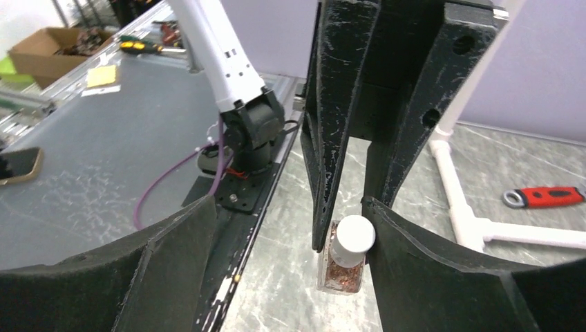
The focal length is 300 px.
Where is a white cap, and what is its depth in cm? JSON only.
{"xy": [352, 242], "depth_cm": 11.7}
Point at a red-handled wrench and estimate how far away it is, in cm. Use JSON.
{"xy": [537, 197], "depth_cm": 50.2}
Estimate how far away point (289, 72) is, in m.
0.732
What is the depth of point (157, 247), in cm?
9.1
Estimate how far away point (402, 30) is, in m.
0.128
